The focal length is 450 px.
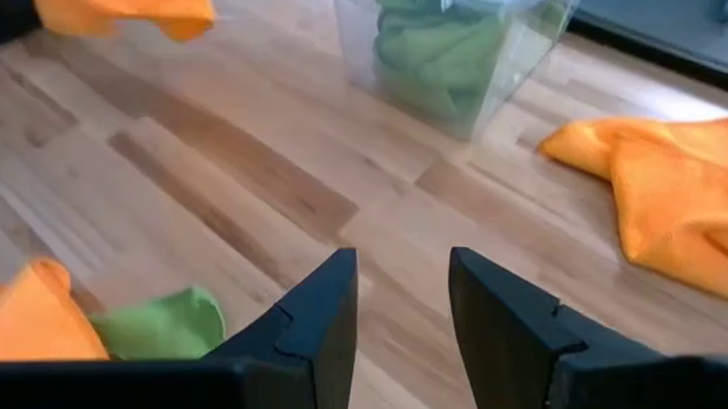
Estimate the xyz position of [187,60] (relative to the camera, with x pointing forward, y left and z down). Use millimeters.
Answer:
(474, 187, -154)

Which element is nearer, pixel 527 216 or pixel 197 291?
pixel 197 291

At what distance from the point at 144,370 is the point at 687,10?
8.587ft

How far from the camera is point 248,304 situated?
0.32m

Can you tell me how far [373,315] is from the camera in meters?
0.31

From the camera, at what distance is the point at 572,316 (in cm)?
7.1

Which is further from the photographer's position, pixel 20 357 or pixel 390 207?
pixel 390 207

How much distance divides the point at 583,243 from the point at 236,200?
272mm

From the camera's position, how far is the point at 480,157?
1.268 ft

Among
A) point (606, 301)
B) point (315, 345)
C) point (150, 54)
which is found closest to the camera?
point (315, 345)

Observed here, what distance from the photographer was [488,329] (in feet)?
0.27

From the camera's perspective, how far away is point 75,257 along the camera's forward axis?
0.34m

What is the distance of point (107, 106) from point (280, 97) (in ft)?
0.56

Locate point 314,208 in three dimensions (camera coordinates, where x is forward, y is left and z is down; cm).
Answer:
(36.1, 4.0, 0.3)

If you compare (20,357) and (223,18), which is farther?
(223,18)

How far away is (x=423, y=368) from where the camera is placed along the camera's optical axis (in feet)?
0.95

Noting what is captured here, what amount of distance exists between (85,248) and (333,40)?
0.31 meters

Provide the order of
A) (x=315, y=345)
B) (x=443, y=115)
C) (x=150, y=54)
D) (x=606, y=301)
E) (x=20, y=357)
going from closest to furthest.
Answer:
(x=315, y=345) → (x=20, y=357) → (x=606, y=301) → (x=443, y=115) → (x=150, y=54)

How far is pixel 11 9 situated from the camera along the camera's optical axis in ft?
1.59

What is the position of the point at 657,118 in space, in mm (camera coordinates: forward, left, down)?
(407, -272, -80)

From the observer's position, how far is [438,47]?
13.14 inches

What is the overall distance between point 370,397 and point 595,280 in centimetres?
17.7

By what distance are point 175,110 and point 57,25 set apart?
11.9cm
